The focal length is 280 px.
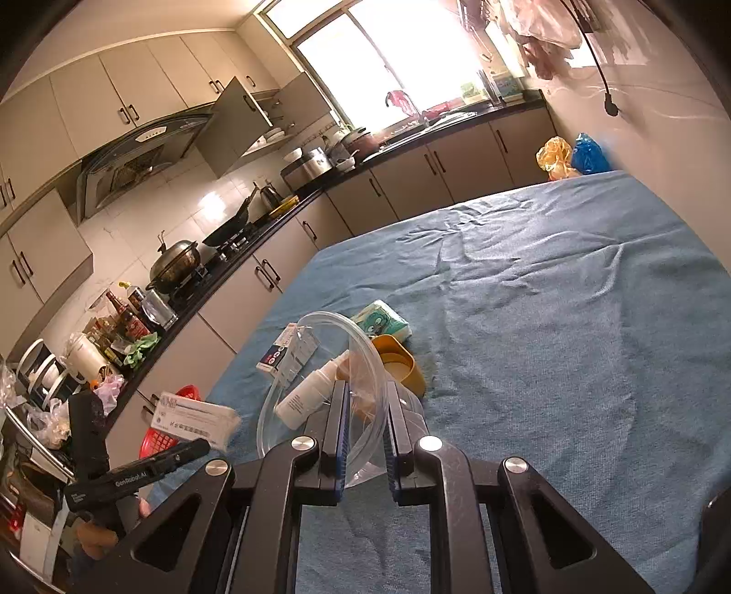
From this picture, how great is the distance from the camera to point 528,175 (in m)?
1.14

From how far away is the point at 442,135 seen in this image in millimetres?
1214

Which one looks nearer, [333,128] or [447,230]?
[447,230]

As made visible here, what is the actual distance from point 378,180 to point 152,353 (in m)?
1.47

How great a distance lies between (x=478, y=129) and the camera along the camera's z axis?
3.640 feet

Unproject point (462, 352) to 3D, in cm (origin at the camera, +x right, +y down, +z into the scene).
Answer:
(8.8, 3.3, 23.0)

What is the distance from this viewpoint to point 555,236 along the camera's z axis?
0.878 feet

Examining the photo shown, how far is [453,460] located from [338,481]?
0.03 m

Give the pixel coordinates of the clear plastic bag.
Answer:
(315, 389)

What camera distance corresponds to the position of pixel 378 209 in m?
1.67

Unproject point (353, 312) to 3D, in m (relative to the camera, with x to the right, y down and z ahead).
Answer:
(-0.010, -0.003, 0.377)

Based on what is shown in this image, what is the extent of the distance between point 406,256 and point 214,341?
0.91 meters

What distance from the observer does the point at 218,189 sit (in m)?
1.64

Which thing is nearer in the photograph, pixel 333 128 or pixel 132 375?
pixel 132 375

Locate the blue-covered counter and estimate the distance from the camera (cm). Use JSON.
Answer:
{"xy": [548, 320], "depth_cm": 20.0}

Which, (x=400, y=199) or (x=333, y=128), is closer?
(x=400, y=199)

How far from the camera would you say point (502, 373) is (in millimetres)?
192

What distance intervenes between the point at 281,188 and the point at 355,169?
0.73m

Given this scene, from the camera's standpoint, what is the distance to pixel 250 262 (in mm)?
1210
